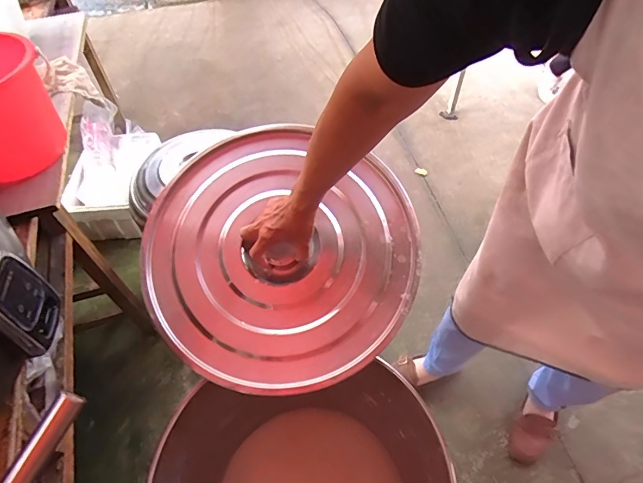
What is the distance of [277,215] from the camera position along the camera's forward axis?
25.68 inches

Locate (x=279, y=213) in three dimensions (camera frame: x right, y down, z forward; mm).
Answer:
(-65, -43, 650)

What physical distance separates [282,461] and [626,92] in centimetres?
121.0

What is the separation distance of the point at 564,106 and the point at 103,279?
3.777 feet

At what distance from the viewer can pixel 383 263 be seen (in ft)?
2.324

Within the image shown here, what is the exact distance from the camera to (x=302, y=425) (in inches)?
47.97

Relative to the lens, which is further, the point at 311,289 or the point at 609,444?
the point at 609,444

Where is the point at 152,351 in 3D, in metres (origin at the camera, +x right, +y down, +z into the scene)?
(-0.516, 0.337, 1.280)

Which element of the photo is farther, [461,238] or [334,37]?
[334,37]

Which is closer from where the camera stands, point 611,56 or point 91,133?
point 611,56

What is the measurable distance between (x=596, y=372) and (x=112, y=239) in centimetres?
153.7

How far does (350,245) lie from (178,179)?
1.085ft

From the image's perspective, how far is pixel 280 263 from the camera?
0.715 m

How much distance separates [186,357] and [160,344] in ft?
2.224

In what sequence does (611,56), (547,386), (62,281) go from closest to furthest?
(611,56), (62,281), (547,386)

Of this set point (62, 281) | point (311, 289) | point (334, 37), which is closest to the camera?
point (311, 289)

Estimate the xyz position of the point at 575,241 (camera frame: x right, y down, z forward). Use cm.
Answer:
(29.2, 0.0, 48.0)

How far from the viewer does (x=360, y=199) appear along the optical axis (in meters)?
0.727

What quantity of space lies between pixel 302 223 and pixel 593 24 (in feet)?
1.494

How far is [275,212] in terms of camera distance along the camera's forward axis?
65.9 cm

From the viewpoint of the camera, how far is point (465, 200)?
1640mm

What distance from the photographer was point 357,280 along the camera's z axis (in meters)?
0.700

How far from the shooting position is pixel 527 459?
3.490 feet
